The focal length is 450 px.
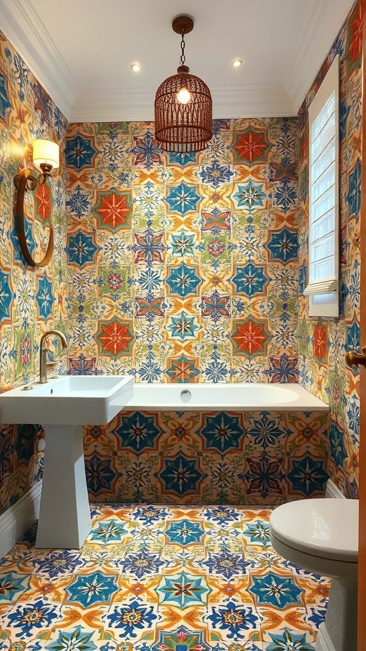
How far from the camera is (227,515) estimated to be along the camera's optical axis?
2580 millimetres

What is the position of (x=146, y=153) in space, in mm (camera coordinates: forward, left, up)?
(3402, 276, 1298)

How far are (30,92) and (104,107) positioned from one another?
797 mm

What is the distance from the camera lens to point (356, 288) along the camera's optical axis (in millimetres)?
2113

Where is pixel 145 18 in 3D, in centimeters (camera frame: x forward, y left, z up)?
(244, 20, 166)

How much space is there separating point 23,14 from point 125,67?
778mm

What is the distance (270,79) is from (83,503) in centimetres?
297

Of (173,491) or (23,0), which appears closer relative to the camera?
(23,0)

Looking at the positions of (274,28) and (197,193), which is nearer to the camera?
(274,28)

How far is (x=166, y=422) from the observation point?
2.71m

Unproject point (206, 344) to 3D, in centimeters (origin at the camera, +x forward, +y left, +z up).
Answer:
(344, -18, -14)

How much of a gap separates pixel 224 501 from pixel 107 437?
0.81 meters

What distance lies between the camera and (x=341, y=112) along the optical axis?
2.31m

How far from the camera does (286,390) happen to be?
3170mm

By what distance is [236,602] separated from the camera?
180 cm

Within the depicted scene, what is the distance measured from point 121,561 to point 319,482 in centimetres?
123

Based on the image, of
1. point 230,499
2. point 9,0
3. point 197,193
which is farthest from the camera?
point 197,193

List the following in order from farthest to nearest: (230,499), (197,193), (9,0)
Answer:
(197,193) > (230,499) > (9,0)

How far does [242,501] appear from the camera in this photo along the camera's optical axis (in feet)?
8.87

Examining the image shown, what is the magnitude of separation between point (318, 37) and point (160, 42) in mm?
900

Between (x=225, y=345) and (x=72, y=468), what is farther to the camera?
(x=225, y=345)

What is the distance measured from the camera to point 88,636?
1614 mm

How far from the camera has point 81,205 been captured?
3.43 m
